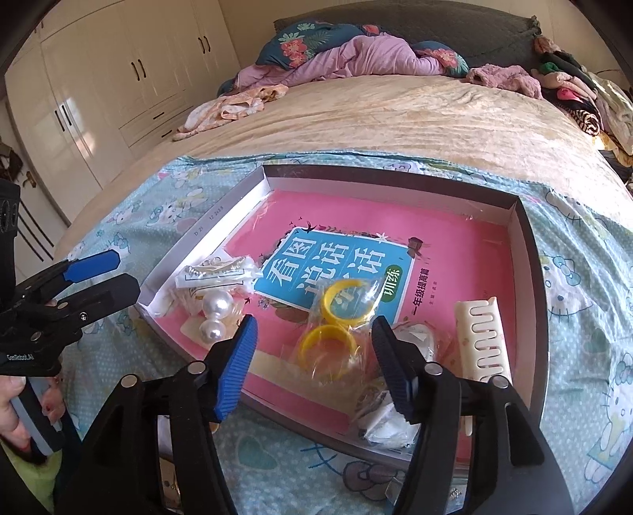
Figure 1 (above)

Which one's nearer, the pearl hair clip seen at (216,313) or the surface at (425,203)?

The pearl hair clip seen at (216,313).

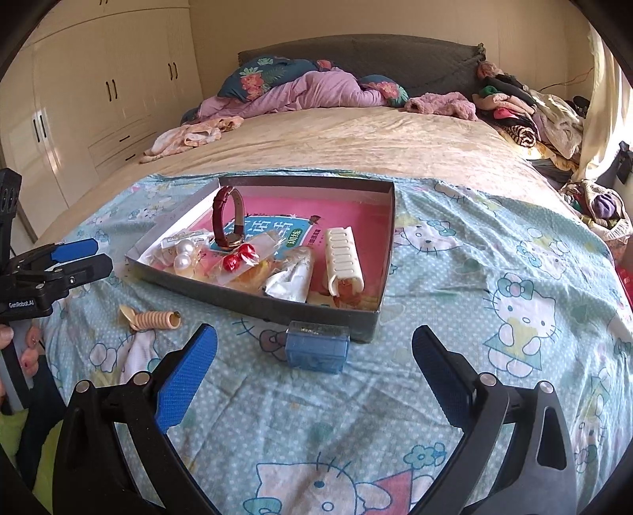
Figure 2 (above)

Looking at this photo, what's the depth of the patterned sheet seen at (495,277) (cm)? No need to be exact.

About 20 cm.

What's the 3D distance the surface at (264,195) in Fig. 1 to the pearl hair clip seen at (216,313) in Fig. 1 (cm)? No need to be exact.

About 19 cm.

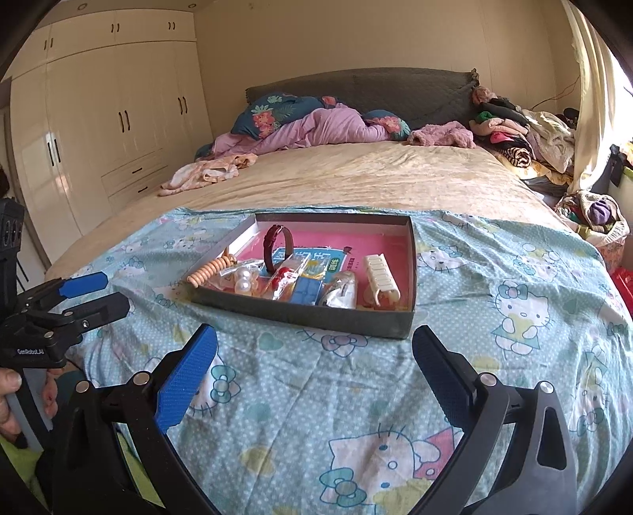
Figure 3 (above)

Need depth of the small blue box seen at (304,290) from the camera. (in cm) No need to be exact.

About 27 cm.

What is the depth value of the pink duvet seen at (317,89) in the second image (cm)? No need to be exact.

About 117 cm.

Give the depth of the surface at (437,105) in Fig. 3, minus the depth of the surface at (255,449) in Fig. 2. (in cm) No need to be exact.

132 cm.

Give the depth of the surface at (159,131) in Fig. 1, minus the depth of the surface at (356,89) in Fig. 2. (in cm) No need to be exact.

48 cm.

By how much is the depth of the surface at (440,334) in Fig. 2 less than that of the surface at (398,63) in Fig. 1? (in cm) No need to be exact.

71 cm.

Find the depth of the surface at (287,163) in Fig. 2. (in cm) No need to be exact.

About 50 cm.

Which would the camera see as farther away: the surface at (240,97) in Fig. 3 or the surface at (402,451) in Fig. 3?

The surface at (240,97) in Fig. 3.

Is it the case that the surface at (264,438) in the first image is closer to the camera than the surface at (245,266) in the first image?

Yes.

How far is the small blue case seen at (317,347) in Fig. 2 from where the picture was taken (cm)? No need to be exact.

About 16 cm.

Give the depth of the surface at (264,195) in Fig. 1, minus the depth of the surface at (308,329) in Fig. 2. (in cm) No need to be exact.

14 cm.

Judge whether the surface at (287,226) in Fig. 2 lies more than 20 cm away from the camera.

Yes.

